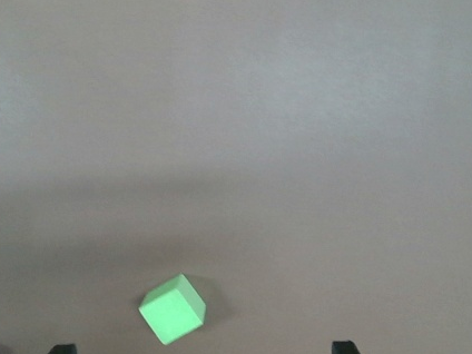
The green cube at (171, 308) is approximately 7.7 cm in width.
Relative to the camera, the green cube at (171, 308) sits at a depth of 55.7 cm.
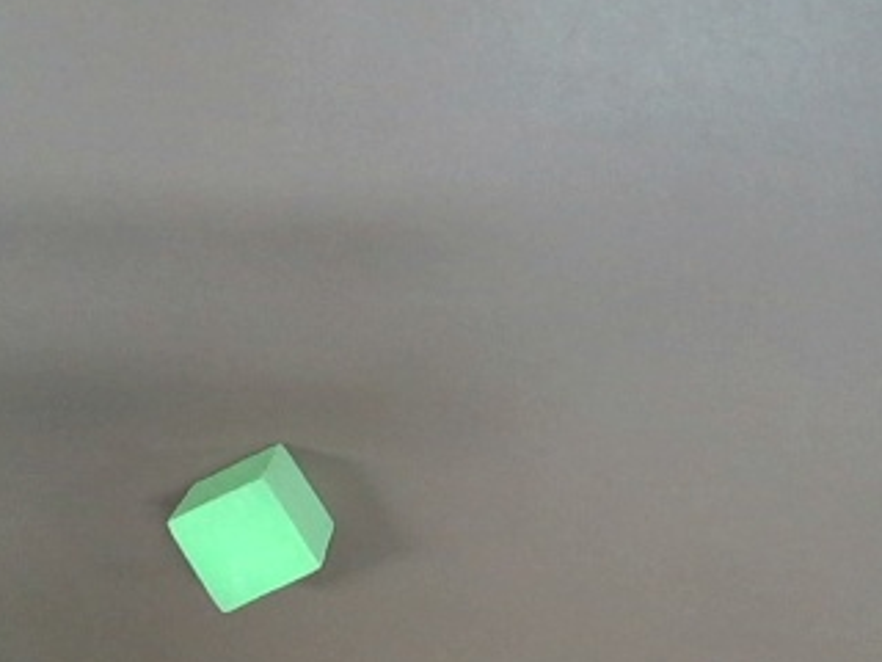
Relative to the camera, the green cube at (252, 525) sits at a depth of 56.0 cm.
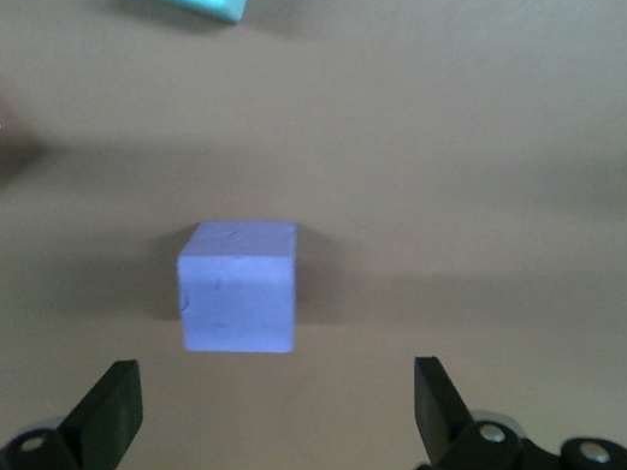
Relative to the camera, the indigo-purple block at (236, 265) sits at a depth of 23.4 cm.
